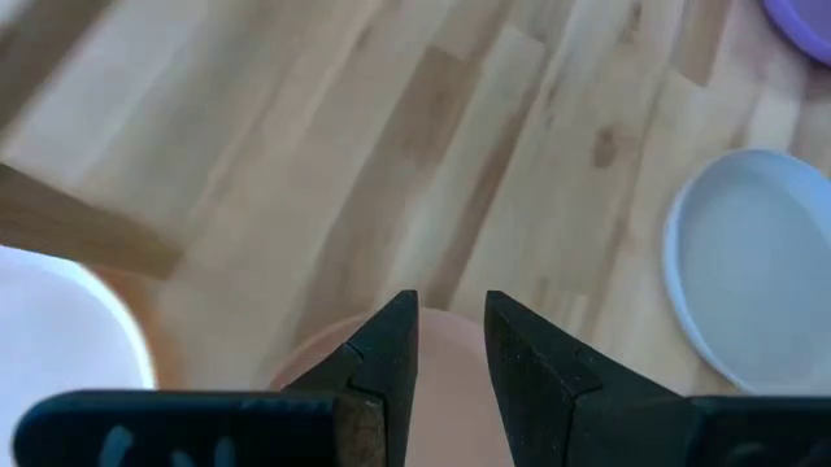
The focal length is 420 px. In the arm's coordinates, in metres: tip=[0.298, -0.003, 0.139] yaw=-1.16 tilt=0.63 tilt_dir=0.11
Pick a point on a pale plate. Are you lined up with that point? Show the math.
Pale plate: pixel (59, 332)
Where the gripper would land if lowered straight down: (383, 329)
Error right in the picture ≈ -0.170 m
Error up in the picture ≈ -0.004 m
Picture right, in the arm's axes = (cos(yaw), sin(yaw)) = (cos(-1.16), sin(-1.16)) = (0.399, -0.917)
Picture up, in the arm's axes = (-sin(yaw), cos(yaw)) = (0.917, 0.399)
Move = error right * picture right + error up * picture up = -0.170 * (0.399, -0.917) + (-0.004) * (0.917, 0.399) = (-0.071, 0.154) m
Goal = tip + move = (0.298, -0.003) + (-0.071, 0.154) = (0.227, 0.151) m
Distance to move = sqrt((-0.071)^2 + 0.154^2) = 0.170 m
Lined up (within 0.02 m)? 0.170 >= 0.02, so no
